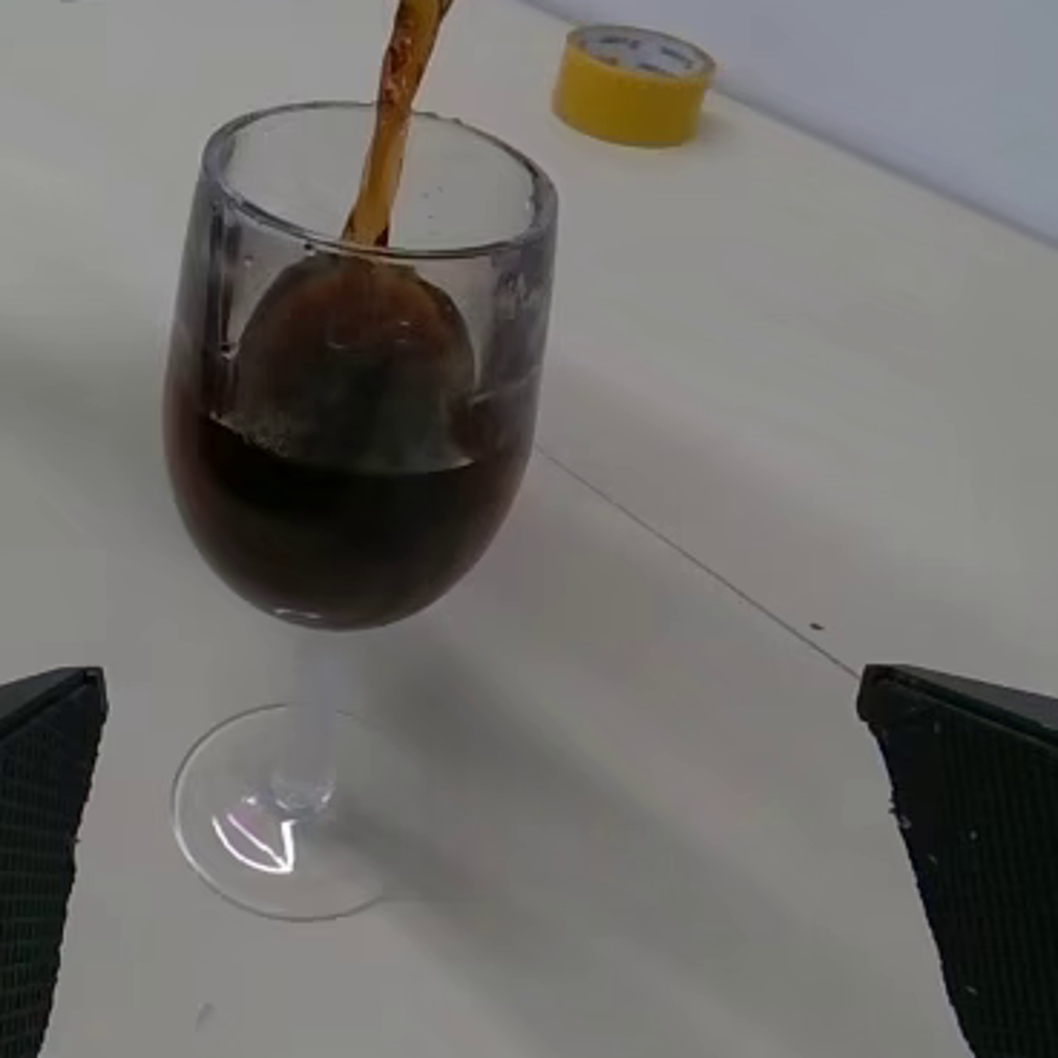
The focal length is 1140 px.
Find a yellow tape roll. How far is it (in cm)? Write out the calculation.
Position in the image: (633, 84)
Opposite edges: (563, 69), (699, 103)
Apparent size = sqrt((699 - 563)**2 + (103 - 69)**2) = 140 px
Physical size ~ 8.1 cm
Distance from the camera = focal length * physical size / apparent size = 1140 * 8.1 / 140 = 66.0 cm
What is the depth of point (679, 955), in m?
0.267
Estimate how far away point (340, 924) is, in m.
0.262
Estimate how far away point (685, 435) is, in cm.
43.5
